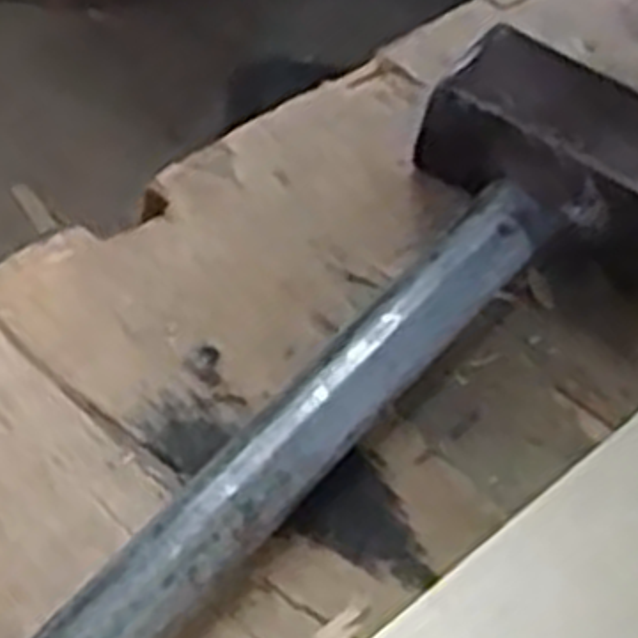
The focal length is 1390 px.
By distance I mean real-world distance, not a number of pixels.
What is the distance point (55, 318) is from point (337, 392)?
0.08m

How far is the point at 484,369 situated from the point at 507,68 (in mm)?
92

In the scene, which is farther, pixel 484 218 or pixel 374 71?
pixel 374 71

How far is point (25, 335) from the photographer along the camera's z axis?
35.1 cm

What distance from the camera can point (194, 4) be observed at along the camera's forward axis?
1.43 meters

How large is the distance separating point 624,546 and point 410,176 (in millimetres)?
134

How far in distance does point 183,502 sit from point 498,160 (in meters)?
0.15

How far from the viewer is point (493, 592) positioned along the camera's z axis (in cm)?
31.8

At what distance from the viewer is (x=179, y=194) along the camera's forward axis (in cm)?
39.2

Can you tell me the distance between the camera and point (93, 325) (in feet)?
1.17

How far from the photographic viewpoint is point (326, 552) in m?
0.32

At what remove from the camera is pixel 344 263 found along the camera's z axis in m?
0.39

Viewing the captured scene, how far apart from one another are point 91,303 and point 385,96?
0.13 m

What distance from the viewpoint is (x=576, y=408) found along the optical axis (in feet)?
1.20

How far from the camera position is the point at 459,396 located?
14.24 inches

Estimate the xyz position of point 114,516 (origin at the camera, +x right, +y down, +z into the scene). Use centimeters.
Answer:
(-4.7, 4.6, 31.9)

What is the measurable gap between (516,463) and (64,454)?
111mm

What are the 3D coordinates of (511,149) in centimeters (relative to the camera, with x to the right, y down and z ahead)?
(5.2, -4.6, 38.7)

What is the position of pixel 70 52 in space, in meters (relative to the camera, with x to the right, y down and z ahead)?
(-0.254, -0.272, 1.411)
